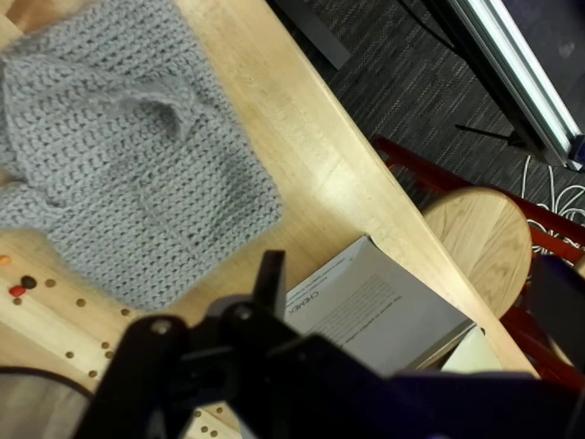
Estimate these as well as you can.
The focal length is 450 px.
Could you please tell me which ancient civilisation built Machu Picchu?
Machu Picchu was built by the Inca civilisation in the 15th century.
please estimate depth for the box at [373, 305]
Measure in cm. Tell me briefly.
Close to 33.0 cm.
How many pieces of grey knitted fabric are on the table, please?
There is one piece of grey knitted fabric.
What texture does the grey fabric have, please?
A chunky knitted or crocheted texture.
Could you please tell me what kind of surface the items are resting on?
They are resting on a light-coloured wooden tabletop.
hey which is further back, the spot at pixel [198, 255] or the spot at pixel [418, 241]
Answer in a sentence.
The more distant is the spot at pixel [418, 241].
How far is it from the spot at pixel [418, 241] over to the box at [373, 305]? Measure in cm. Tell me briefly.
~10.1 cm
